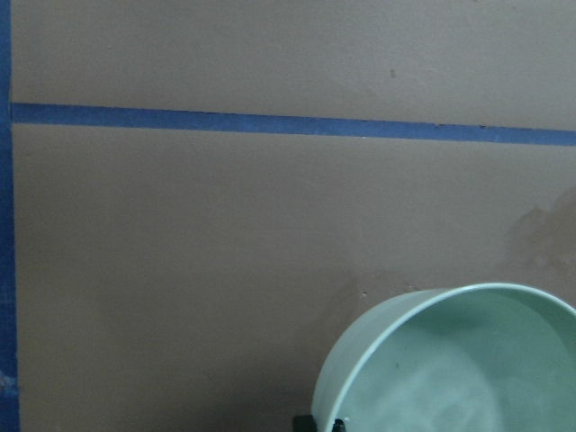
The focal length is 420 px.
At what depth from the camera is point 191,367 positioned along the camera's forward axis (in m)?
0.229

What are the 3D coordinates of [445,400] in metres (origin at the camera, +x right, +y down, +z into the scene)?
(0.076, 0.088, 0.201)

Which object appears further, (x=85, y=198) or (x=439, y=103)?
(x=439, y=103)

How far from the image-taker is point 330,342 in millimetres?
243

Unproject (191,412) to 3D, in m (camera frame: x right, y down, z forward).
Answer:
(-0.053, 0.107, 0.230)

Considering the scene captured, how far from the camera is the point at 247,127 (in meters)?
0.229

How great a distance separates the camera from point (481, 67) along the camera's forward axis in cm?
25.6

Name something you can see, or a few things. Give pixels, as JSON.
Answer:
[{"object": "bowl", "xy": [360, 369]}]

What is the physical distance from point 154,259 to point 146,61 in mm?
103

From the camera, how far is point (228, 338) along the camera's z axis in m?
0.232

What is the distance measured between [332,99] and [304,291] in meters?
0.110

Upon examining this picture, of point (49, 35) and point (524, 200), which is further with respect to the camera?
point (524, 200)

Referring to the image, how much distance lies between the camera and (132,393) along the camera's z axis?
223 millimetres

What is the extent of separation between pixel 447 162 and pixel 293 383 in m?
0.160

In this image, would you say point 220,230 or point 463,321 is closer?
point 463,321

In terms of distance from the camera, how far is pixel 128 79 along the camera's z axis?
0.216 m

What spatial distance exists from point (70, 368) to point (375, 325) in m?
0.159

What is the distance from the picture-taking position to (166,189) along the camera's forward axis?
0.729 feet
